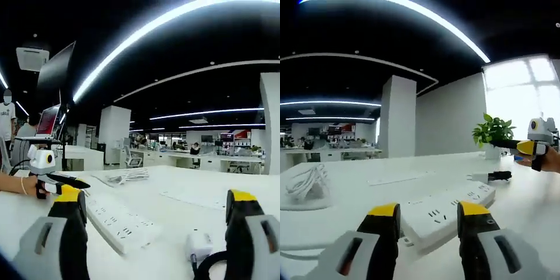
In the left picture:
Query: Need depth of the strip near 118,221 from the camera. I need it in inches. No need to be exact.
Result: 8 inches
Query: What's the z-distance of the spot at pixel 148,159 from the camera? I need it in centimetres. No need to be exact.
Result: 312 centimetres
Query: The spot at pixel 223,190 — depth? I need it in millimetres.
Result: 397 millimetres
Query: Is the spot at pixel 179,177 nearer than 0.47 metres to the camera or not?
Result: No
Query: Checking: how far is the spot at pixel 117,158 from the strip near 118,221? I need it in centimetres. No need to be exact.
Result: 435 centimetres
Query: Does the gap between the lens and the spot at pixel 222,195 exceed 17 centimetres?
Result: Yes
